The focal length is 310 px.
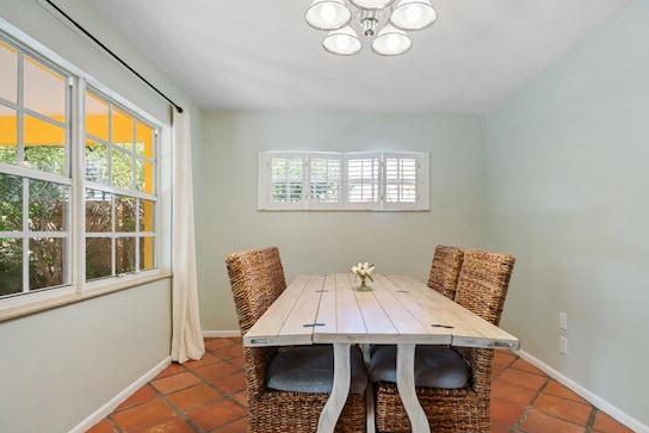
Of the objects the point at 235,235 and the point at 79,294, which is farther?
the point at 235,235

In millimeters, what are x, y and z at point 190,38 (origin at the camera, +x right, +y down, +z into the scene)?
(-872, -1157, 2147)

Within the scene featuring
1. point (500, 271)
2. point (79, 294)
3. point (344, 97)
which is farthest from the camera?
point (344, 97)

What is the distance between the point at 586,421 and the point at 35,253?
10.4 feet

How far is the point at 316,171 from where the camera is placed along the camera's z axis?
11.0 ft

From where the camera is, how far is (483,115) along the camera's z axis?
339cm

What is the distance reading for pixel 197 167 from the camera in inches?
128

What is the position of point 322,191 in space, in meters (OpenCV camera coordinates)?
(-0.01, -0.26, 3.35)

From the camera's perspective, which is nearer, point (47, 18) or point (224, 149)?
point (47, 18)

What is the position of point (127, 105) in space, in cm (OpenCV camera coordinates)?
(-138, -77, 230)

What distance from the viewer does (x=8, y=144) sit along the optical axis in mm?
1533

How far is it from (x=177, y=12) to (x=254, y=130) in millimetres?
1517

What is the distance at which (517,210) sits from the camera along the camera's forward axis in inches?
111

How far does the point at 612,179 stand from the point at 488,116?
1703 mm

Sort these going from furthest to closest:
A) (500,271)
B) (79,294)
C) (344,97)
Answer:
(344,97) → (79,294) → (500,271)

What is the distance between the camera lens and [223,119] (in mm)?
3397

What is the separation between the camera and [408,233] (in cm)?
332

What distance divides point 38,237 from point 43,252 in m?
0.09

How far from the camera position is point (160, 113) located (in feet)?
8.67

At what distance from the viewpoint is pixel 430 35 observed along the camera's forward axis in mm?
2055

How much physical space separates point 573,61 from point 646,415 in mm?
2268

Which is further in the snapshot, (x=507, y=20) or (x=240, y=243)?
(x=240, y=243)

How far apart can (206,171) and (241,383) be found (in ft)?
6.94
